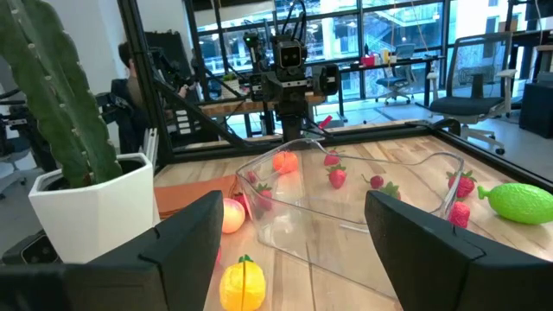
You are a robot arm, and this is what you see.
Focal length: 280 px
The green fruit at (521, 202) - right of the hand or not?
Yep

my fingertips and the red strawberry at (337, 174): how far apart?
Approximately 37.2 centimetres

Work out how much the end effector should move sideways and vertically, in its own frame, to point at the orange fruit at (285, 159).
0.6 centimetres right, 12.7 centimetres down

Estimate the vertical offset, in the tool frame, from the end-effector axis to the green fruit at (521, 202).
12.6 centimetres down

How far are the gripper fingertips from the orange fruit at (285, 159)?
Approximately 39.2 centimetres

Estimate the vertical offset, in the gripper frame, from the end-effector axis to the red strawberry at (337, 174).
13.8 centimetres down

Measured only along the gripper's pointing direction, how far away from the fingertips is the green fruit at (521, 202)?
Approximately 21.8 centimetres

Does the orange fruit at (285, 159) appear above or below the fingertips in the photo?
Above

